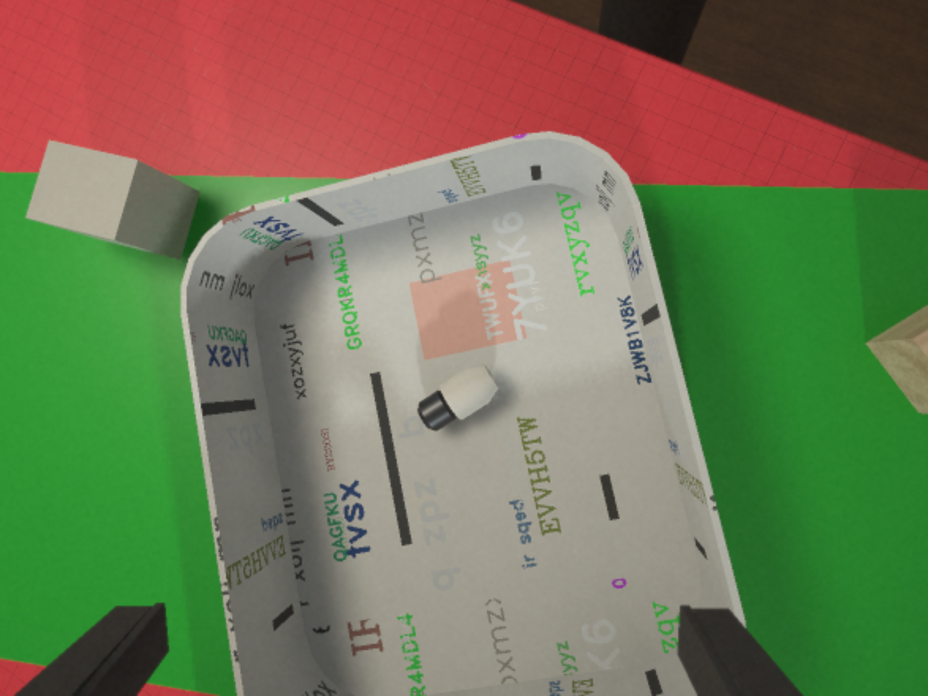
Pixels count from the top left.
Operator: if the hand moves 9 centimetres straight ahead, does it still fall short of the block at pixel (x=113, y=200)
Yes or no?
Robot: yes
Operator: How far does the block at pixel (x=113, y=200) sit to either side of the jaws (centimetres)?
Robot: 14.4 left
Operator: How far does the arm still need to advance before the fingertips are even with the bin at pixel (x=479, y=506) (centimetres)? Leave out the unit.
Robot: 14.2
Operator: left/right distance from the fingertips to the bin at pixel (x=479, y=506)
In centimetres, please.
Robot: 1.3 right
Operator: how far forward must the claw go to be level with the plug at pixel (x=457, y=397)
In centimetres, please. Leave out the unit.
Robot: 13.7
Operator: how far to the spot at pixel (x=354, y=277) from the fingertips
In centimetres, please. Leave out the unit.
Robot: 18.8
